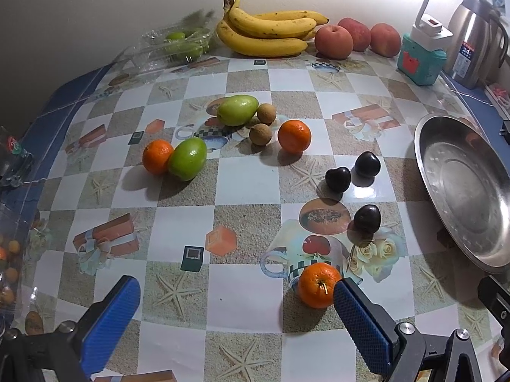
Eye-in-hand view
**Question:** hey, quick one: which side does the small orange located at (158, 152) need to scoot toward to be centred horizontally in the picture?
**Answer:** right

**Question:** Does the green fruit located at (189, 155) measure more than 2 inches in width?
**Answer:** no

